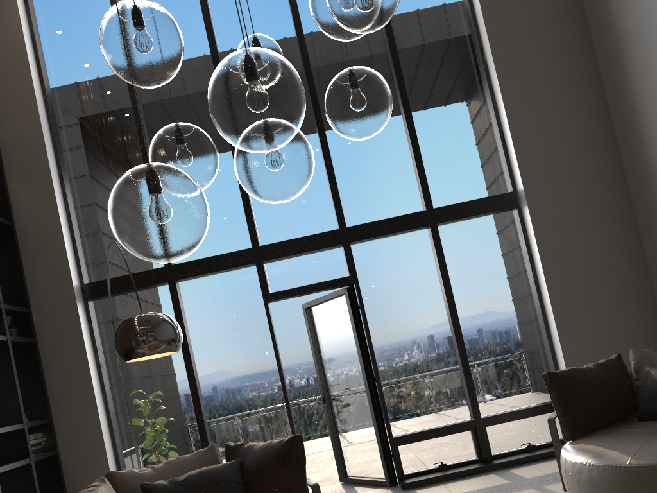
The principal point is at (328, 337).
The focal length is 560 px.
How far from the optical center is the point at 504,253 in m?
5.48

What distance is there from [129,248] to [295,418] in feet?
29.0

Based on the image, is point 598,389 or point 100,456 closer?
point 598,389

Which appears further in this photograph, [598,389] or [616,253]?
[616,253]

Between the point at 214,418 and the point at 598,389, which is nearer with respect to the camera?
the point at 598,389

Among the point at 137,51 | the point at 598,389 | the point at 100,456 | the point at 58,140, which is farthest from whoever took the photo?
the point at 58,140

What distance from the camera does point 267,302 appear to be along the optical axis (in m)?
5.38

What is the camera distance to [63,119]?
555 cm

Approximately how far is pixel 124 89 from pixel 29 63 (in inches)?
33.6

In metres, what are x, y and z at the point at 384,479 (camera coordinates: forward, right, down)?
(5.44, 0.54, 1.37)

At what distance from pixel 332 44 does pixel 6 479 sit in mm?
4982

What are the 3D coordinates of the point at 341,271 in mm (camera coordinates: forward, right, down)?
(5477, 122, -645)

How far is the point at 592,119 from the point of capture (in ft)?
17.3

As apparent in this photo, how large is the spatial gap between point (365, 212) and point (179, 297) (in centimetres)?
198

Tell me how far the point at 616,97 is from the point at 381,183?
7.37 ft

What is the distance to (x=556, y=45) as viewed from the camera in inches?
209

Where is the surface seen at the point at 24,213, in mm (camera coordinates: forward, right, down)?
(5234, -2838, -1160)

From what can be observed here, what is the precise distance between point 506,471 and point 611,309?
1792mm

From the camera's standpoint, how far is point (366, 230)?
212 inches

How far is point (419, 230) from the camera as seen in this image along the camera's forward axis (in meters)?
5.52

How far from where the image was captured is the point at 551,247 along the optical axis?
521 centimetres

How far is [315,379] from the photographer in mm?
22744

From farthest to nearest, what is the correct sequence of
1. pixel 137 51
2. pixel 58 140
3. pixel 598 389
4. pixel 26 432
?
pixel 58 140 → pixel 26 432 → pixel 598 389 → pixel 137 51
